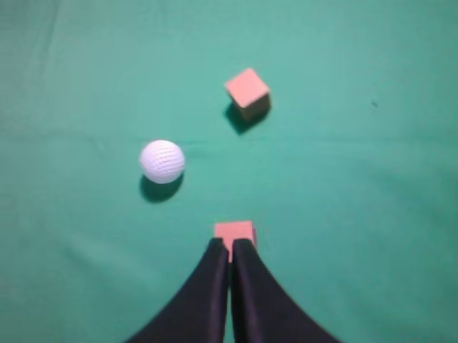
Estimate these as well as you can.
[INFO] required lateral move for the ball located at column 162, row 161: Left.
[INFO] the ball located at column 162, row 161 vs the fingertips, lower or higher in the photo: Higher.
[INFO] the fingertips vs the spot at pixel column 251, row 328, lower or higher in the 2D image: Higher.
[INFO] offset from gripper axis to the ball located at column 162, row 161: 54 mm left; 59 mm down.
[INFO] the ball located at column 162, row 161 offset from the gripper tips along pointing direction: 187 mm.
